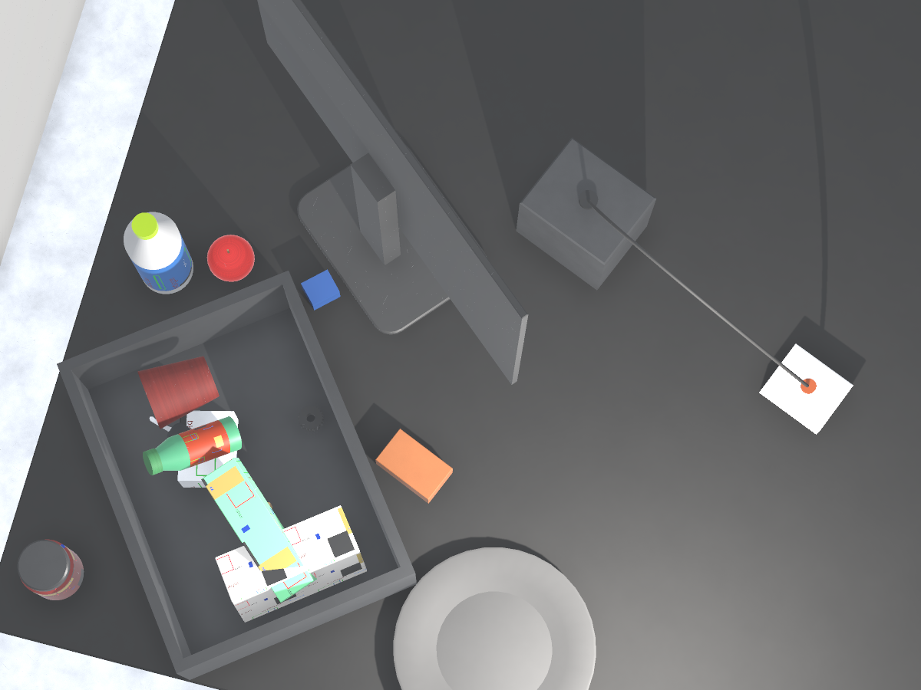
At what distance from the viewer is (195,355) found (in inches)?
97.89

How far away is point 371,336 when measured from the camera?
98.30 inches

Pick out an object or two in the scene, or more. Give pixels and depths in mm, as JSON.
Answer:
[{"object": "block", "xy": [321, 290], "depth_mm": 2480}, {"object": "monitor", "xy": [387, 206], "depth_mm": 2287}]

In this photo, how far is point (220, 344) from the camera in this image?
2490mm

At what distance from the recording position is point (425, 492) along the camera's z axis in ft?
7.93

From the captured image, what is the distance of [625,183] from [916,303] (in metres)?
0.42

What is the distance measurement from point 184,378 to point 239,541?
0.728 ft

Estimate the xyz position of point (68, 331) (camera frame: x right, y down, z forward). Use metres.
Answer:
(-0.620, -0.021, 3.113)

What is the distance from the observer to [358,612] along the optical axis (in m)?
2.42

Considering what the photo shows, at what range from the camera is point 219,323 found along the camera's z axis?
2.44 meters

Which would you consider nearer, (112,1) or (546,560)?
(546,560)

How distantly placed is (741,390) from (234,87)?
76.6cm

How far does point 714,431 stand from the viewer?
2472 millimetres

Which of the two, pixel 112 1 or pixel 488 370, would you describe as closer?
pixel 488 370

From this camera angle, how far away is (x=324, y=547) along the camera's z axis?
2.33 m

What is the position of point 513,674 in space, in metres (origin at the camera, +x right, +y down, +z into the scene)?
(0.064, 0.402, 2.397)

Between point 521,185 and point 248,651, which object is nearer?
point 248,651

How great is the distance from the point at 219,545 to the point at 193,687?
0.63m
